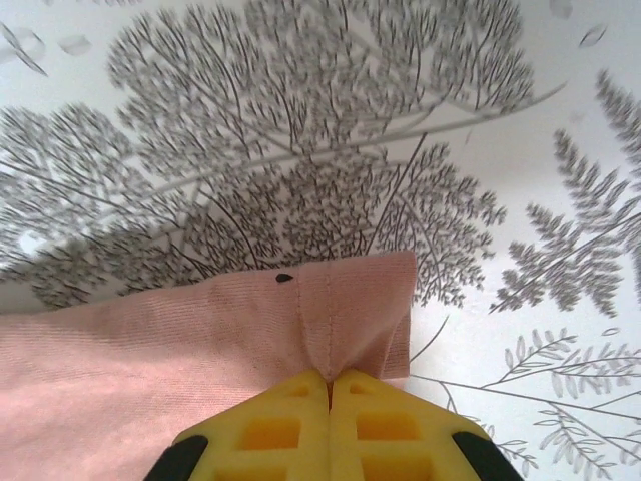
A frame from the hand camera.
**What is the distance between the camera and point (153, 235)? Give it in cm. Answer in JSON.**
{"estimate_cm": 10.8}

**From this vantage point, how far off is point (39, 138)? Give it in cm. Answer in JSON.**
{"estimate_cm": 10.0}

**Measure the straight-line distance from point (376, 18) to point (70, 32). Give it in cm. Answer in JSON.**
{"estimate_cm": 7.5}

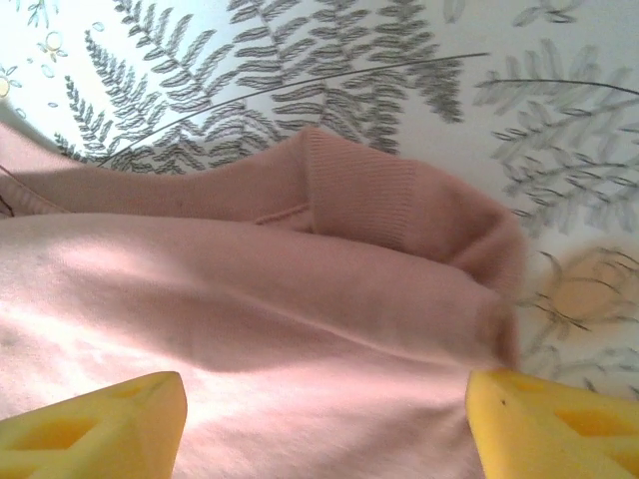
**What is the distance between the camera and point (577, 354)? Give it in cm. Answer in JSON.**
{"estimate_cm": 9.1}

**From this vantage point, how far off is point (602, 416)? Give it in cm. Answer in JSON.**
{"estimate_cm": 7.0}

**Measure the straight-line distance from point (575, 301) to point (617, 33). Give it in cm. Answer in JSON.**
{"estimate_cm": 5.9}

